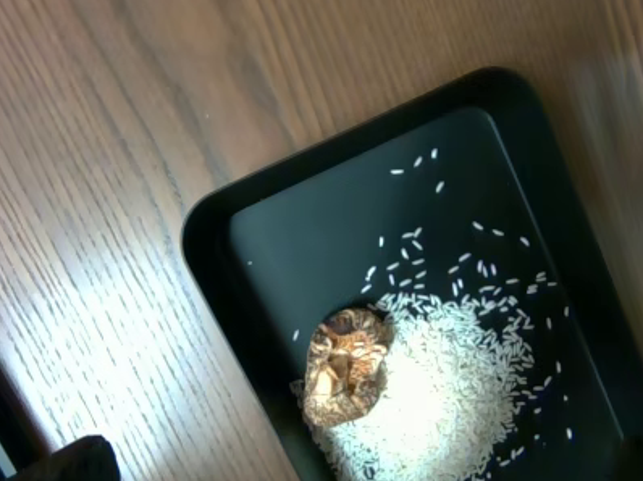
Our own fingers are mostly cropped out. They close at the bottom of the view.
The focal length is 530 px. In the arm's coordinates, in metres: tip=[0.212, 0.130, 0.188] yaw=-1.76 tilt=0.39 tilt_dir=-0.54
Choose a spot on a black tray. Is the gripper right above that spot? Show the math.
Black tray: pixel (285, 231)
Where the gripper would land: (313, 304)
Gap right in the picture ≈ -0.015 m
Gap up in the picture ≈ 0.040 m
Picture right, in the arm's axes = (cos(yaw), sin(yaw)) = (cos(-1.76), sin(-1.76)) = (-0.188, -0.982)
Picture up, in the arm's axes = (-sin(yaw), cos(yaw)) = (0.982, -0.188)
Move = gap right × picture right + gap up × picture up = -0.015 × (-0.188, -0.982) + 0.040 × (0.982, -0.188) = (0.042, 0.007) m
Goal = tip + move = (0.212, 0.130) + (0.042, 0.007) = (0.254, 0.137) m
Length of the move = √(0.042² + 0.007²) = 0.043 m
Lined up (within 0.02 m)? 0.043 ≥ 0.02, so no
